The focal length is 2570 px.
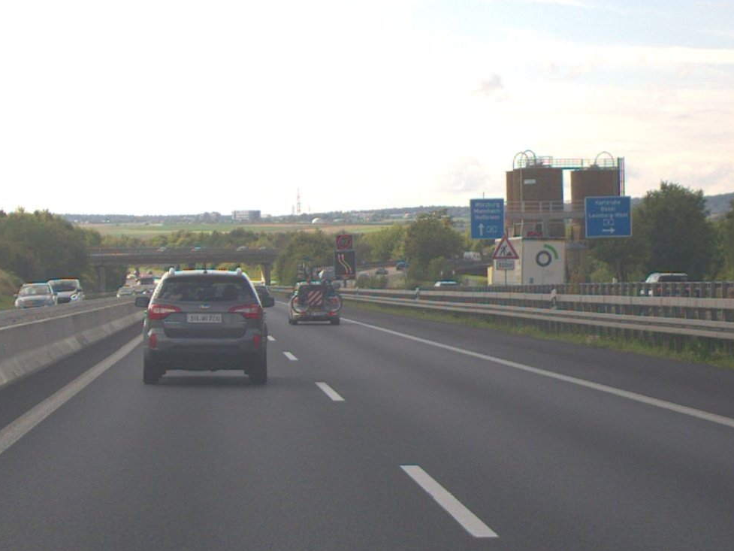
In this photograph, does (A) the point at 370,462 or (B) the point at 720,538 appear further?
(A) the point at 370,462

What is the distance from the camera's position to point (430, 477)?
65.8ft

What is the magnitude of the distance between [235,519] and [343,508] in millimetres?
957

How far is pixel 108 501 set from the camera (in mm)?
18007

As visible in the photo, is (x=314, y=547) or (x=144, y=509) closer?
(x=314, y=547)

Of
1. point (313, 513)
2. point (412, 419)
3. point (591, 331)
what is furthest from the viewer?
point (591, 331)

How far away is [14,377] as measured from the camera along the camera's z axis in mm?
34716

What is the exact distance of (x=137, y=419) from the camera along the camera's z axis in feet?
92.3

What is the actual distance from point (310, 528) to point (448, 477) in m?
4.10

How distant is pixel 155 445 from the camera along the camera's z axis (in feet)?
78.6

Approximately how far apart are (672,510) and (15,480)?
204 inches

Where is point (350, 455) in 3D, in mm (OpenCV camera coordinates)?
(-148, 1575, 22779)

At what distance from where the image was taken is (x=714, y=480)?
1960 cm

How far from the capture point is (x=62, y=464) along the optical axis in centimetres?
2160

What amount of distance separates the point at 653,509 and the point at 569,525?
142cm

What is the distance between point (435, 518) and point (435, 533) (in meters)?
1.16

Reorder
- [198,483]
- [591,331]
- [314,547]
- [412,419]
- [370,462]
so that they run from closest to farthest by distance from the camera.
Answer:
1. [314,547]
2. [198,483]
3. [370,462]
4. [412,419]
5. [591,331]

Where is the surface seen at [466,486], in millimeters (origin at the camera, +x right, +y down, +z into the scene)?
(736, 1552, 19086)

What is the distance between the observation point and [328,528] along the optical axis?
16.1m

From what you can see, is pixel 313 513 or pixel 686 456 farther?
pixel 686 456

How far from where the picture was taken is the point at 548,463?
2161 centimetres

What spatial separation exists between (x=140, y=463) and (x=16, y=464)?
104 cm

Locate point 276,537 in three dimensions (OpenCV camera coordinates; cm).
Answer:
(-54, 156, 1544)
